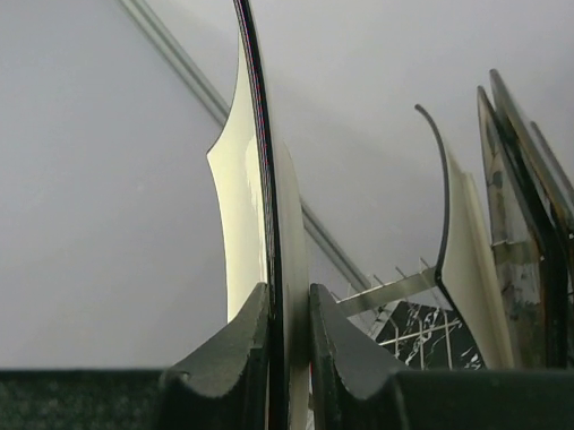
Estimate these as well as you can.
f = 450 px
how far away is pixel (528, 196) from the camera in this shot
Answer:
20.8 centimeters from the camera.
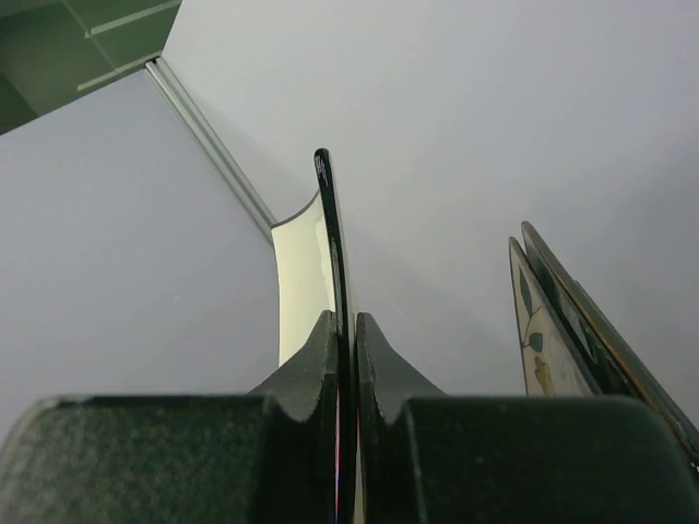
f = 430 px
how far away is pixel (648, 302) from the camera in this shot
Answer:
40.6 centimeters from the camera.
